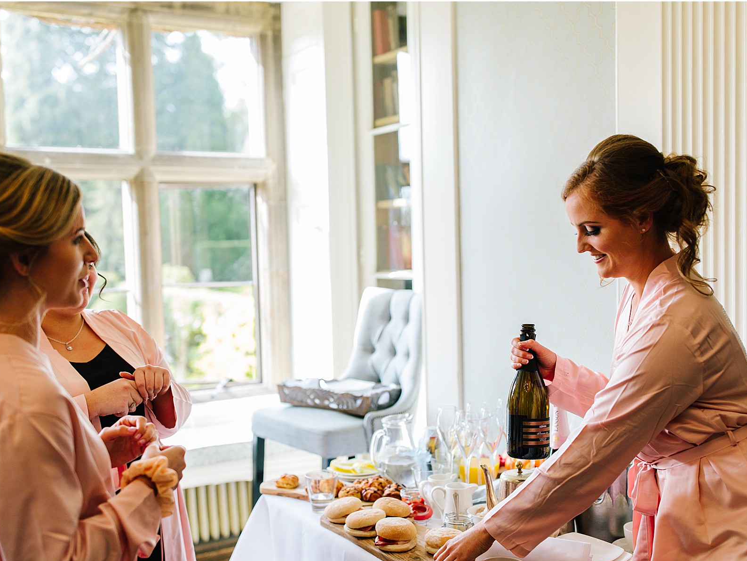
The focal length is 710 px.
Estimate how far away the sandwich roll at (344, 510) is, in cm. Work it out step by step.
Opposite edges: (329, 521), (357, 498)
Physical span ≈ 9.6 cm
Span in the image = √((357 - 329)² + (521 - 498)²) = 36 px
Distance from the camera = focal length × physical span / span in the image = 710 × 9.6 / 36 = 189.3 cm
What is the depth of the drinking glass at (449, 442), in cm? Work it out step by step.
Opposite edges: (447, 405), (443, 470)
Physical span ≈ 19.9 cm
Span in the image = √((447 - 443)² + (470 - 405)²) = 65 px
Distance from the camera = focal length × physical span / span in the image = 710 × 19.9 / 65 = 217.4 cm
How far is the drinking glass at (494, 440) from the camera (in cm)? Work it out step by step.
Opposite edges: (484, 410), (498, 463)
Physical span ≈ 16.8 cm
Span in the image = √((498 - 484)² + (463 - 410)²) = 55 px
Distance from the camera = focal length × physical span / span in the image = 710 × 16.8 / 55 = 216.9 cm
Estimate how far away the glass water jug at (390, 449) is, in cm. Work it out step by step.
Opposite edges: (404, 413), (404, 486)
Physical span ≈ 22.5 cm
Span in the image = 486 - 413 = 73 px
Distance from the camera = focal length × physical span / span in the image = 710 × 22.5 / 73 = 218.8 cm
